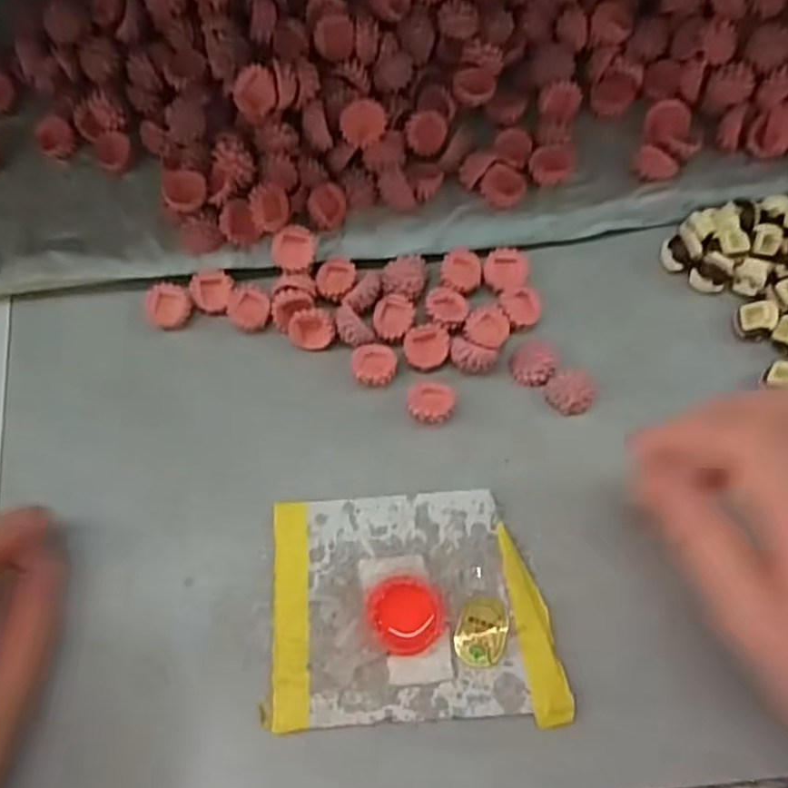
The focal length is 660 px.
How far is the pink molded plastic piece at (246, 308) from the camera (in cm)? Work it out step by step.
Endpoints: (249, 283), (249, 333)
Actual span ≈ 2.3 cm
Span in the image = 333 − 283 = 50 px
Distance from the camera = focal length × actual span / span in the image = 660 × 2.3 / 50 = 30.4 cm
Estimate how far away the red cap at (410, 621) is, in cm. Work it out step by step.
Endpoints: (405, 574), (405, 657)
Actual span ≈ 3.3 cm
Span in the image = 657 − 574 = 83 px
Distance from the camera = focal length × actual span / span in the image = 660 × 3.3 / 83 = 26.2 cm
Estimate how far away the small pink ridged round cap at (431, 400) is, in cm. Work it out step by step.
Endpoints: (406, 402), (456, 402)
Actual span ≈ 2.2 cm
Span in the image = 456 − 406 = 50 px
Distance from the camera = focal length × actual span / span in the image = 660 × 2.2 / 50 = 29.0 cm
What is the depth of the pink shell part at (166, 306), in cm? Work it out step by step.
Endpoints: (169, 282), (169, 331)
Actual span ≈ 2.3 cm
Span in the image = 331 − 282 = 49 px
Distance from the camera = focal length × actual span / span in the image = 660 × 2.3 / 49 = 31.0 cm
